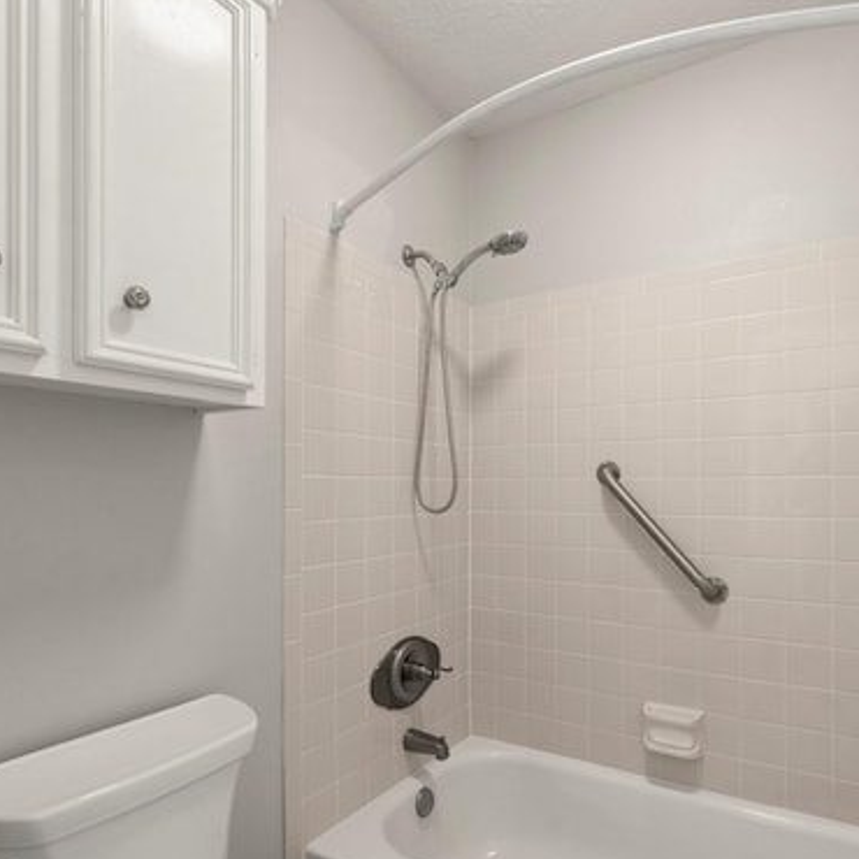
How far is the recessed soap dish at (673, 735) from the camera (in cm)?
177.5
